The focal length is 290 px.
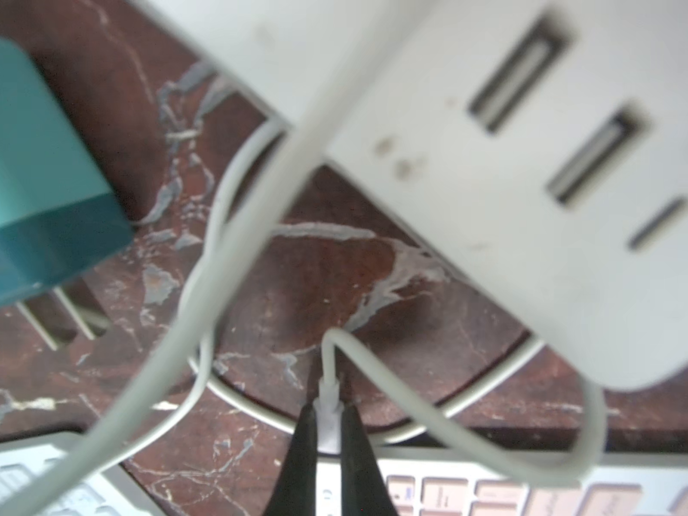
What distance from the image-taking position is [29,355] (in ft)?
0.312

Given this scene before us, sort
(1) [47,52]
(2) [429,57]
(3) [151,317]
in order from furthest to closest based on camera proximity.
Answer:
(3) [151,317]
(1) [47,52]
(2) [429,57]

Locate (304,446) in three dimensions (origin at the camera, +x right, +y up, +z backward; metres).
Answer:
(-0.010, -0.045, -0.075)

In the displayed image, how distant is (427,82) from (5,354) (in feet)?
0.500

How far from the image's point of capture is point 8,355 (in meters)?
0.096

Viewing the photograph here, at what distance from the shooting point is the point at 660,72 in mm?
35

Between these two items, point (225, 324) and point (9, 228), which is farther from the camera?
point (225, 324)

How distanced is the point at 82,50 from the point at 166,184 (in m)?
0.029

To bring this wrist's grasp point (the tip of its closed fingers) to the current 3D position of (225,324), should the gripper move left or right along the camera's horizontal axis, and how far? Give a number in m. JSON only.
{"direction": "left", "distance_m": 0.031}

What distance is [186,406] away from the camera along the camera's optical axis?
98 mm

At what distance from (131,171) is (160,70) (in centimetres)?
2.4

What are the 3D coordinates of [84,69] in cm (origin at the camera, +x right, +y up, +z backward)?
(-5.7, 3.9, -6.0)

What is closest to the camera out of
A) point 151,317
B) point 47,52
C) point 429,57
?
point 429,57

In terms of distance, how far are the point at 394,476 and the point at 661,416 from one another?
0.082 m

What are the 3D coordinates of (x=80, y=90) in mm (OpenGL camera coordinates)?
(-60, 35, -61)

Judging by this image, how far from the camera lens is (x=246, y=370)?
3.68 inches

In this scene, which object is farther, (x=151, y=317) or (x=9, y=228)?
(x=151, y=317)

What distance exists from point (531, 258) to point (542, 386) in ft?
0.226

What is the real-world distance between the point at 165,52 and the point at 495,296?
0.251ft

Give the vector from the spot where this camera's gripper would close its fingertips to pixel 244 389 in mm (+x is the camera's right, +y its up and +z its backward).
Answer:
(-29, 8, -1)

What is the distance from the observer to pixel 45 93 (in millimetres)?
57

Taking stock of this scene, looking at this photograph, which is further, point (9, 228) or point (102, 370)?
point (102, 370)

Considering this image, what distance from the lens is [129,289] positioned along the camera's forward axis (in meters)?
0.083

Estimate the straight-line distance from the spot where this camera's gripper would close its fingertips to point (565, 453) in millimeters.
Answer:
80

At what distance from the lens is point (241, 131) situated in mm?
64

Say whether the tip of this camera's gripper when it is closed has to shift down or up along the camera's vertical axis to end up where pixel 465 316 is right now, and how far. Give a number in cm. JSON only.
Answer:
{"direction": "up", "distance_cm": 3.4}

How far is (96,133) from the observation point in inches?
2.55
